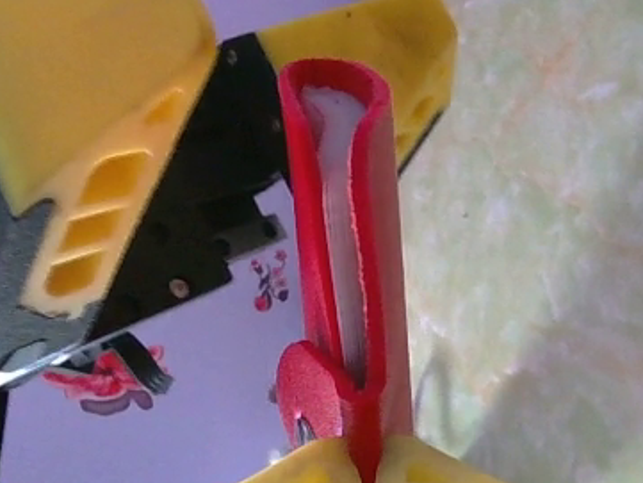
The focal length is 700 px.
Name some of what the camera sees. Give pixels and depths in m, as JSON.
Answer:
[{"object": "red wallet", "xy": [348, 257], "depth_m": 0.098}]

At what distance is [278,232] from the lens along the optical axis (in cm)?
21.8

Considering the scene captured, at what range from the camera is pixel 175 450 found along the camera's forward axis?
2.507ft

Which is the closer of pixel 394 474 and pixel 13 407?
pixel 394 474

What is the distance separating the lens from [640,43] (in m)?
0.320

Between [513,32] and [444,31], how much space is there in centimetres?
28.7

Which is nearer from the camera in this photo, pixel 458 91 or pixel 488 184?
pixel 488 184

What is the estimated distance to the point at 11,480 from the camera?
2.268ft

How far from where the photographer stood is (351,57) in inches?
6.99

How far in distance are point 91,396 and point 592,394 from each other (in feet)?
1.719

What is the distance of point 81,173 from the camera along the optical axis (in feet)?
0.338

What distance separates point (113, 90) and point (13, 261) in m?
0.031

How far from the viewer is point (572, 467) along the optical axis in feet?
1.182

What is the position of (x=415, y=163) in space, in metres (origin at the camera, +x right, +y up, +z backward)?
(0.076, 0.063, -0.549)

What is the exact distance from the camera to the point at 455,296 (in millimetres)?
484

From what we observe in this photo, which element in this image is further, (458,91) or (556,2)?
(458,91)

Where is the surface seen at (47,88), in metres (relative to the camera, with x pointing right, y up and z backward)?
(-0.039, 0.022, -0.099)
